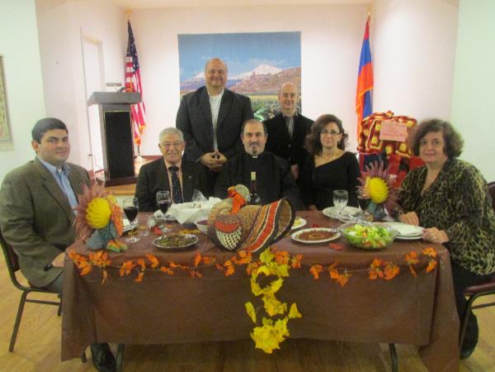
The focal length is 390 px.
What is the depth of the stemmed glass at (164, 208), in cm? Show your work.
Endpoints: (162, 190), (167, 231)
Real size ≈ 20.8 cm
Size in the image = √((167 − 162)² + (231 − 190)²) = 41 px
Depth = focal length × real size / size in the image = 390 × 20.8 / 41 = 197.9 cm
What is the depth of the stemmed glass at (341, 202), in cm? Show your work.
Endpoints: (339, 189), (339, 214)
Real size ≈ 12.8 cm
Size in the image = 214 − 189 = 25 px
Depth = focal length × real size / size in the image = 390 × 12.8 / 25 = 199.7 cm
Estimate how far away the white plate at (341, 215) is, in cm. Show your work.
Endpoints: (321, 211), (361, 211)
Real size ≈ 21.6 cm
Size in the image = 361 − 321 = 40 px
Depth = focal length × real size / size in the image = 390 × 21.6 / 40 = 210.6 cm
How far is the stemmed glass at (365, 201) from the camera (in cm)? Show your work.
Endpoints: (362, 186), (366, 220)
Real size ≈ 17.3 cm
Size in the image = √((366 − 362)² + (220 − 186)²) = 34 px
Depth = focal length × real size / size in the image = 390 × 17.3 / 34 = 198.4 cm
